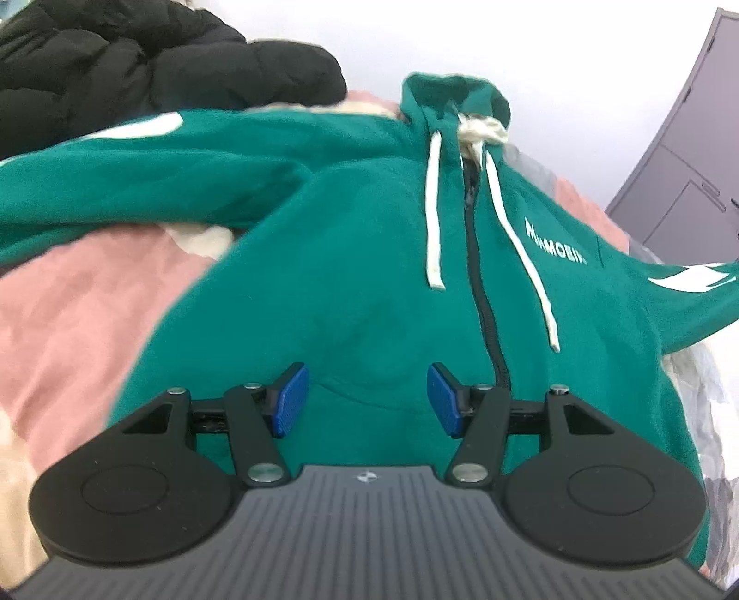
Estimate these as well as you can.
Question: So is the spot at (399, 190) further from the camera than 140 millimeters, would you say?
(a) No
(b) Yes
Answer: b

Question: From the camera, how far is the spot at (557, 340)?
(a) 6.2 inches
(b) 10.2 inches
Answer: b

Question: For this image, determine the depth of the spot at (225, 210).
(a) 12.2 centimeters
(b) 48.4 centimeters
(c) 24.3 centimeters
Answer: c

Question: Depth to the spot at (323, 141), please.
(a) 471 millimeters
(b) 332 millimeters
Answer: b

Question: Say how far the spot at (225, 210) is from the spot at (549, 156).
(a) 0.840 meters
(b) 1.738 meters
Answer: b

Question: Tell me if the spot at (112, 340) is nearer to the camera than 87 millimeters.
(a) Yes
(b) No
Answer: b

